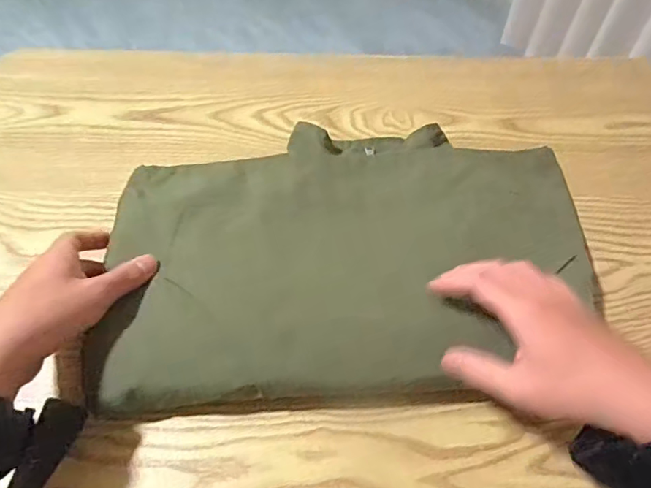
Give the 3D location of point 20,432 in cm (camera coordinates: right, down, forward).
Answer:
(-19.3, 11.9, 33.3)

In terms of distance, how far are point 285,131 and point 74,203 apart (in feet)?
0.744

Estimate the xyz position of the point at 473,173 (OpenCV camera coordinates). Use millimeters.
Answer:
(148, -70, 496)

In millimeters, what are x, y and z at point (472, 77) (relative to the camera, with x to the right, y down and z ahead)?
(184, -208, 623)

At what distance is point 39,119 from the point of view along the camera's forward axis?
22.75 inches

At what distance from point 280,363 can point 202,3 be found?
69.52 inches

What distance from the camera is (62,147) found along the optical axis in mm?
549

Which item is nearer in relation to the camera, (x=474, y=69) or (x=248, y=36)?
(x=474, y=69)

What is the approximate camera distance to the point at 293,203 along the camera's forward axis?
1.568 feet

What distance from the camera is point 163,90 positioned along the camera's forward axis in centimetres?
61.3

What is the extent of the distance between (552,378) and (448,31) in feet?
6.065

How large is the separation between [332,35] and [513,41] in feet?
2.315

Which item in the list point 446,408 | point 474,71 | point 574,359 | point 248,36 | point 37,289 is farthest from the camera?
point 248,36

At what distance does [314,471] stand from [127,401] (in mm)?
147

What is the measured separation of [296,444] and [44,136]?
42.2cm

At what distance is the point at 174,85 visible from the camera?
0.617 metres

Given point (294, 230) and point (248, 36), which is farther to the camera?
point (248, 36)

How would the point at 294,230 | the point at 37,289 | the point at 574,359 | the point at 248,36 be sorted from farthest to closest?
the point at 248,36 → the point at 294,230 → the point at 37,289 → the point at 574,359

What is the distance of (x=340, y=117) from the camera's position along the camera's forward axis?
58.8cm

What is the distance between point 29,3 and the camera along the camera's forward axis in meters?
1.922

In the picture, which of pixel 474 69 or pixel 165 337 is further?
pixel 474 69

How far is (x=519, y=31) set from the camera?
56.81 inches

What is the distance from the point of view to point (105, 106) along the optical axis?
59.6 cm
